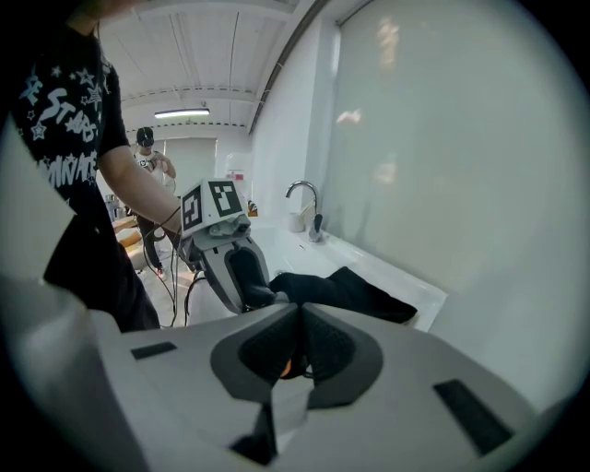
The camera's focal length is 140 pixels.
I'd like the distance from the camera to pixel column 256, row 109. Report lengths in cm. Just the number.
220.2

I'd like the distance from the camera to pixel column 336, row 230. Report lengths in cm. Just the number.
74.9

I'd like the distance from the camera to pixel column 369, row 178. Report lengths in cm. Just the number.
53.7

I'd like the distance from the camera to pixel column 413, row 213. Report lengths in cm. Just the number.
38.6

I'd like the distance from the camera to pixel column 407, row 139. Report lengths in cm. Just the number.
35.8

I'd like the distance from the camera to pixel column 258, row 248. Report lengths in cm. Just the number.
24.6

